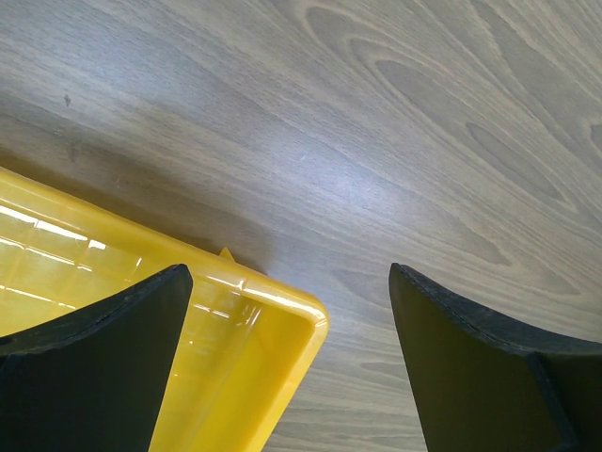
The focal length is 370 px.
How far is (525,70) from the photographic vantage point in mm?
296

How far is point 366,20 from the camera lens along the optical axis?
0.235 metres

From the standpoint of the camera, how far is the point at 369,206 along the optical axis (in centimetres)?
27.2

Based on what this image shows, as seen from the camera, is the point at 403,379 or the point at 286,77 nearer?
the point at 286,77

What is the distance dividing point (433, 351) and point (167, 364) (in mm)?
87

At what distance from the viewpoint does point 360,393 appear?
320 millimetres

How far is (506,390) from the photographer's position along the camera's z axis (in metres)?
0.065

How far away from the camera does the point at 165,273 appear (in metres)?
0.130

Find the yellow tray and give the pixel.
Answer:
(282, 311)

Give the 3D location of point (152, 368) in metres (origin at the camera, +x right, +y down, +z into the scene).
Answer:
(-0.047, 0.042, 0.113)

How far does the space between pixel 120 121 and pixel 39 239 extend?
0.077m

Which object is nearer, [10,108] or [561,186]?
[10,108]

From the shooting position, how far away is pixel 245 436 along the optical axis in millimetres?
215

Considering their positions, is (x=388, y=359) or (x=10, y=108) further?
(x=388, y=359)

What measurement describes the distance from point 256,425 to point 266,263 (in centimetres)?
9.9

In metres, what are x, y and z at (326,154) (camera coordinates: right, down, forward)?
(0.016, -0.051, 0.249)

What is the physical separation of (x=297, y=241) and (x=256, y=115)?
88 millimetres

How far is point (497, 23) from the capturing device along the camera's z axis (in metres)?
0.274
